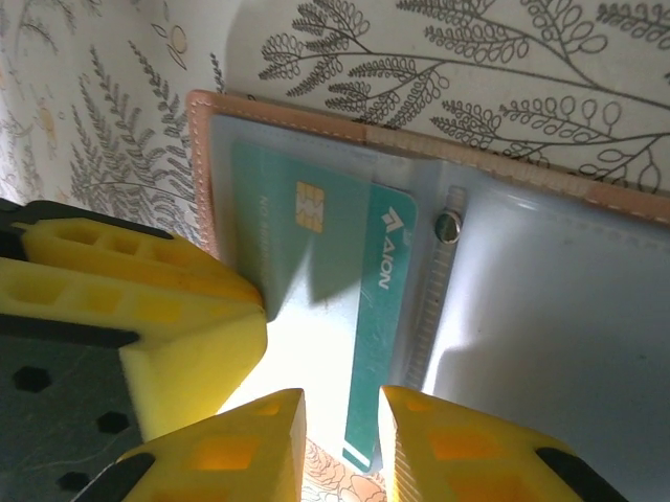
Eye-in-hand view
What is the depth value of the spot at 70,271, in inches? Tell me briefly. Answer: Along the camera's viewing axis, the spot at 70,271 is 3.6 in out.
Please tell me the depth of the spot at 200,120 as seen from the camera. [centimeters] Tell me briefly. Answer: In camera coordinates, the spot at 200,120 has a depth of 12.3 cm.
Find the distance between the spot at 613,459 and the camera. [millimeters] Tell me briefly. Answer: The range from the camera to the spot at 613,459 is 79 mm.
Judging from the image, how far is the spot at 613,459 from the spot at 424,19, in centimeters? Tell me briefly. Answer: The estimated distance from the spot at 424,19 to the spot at 613,459 is 9.1 cm.
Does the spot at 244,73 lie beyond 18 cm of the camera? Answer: no
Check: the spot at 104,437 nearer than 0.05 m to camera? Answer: no
